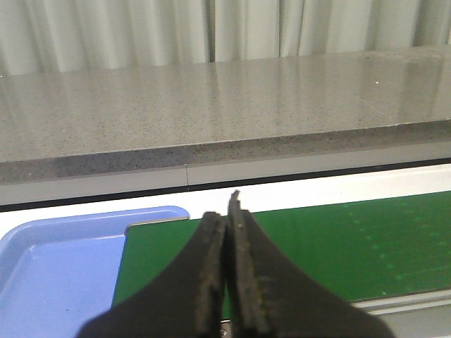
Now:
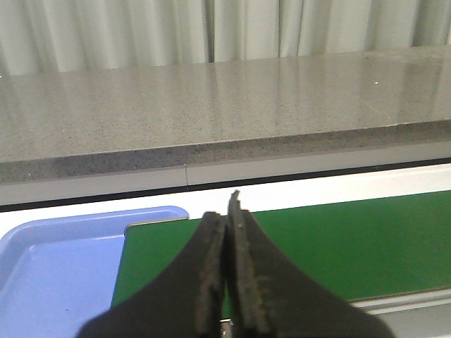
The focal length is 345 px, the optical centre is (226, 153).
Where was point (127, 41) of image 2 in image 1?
[128, 41]
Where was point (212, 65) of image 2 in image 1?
[213, 64]
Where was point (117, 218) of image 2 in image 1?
[117, 218]
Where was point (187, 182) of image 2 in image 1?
[187, 182]
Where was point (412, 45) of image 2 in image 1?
[413, 45]
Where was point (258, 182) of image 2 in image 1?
[258, 182]
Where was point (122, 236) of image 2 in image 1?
[122, 236]
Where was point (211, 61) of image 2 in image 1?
[212, 61]
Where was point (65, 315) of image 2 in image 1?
[65, 316]
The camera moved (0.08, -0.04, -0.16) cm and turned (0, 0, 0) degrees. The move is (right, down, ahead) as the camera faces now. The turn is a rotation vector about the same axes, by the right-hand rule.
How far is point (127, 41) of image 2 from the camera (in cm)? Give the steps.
Same point in image 1: (128, 41)
Lens distortion: small
Corrected for the turn = (128, 41) rotated by (0, 0, 0) degrees = (128, 41)
Disparity in x = 128 - 127 = 1 px, too small to triangulate
Depth ≈ 113.2 cm
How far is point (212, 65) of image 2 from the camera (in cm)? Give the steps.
Same point in image 1: (213, 64)
Lens distortion: small
Corrected for the turn = (213, 64) rotated by (0, 0, 0) degrees = (213, 64)
Disparity in x = 213 - 212 = 1 px, too small to triangulate
Depth ≈ 114.1 cm
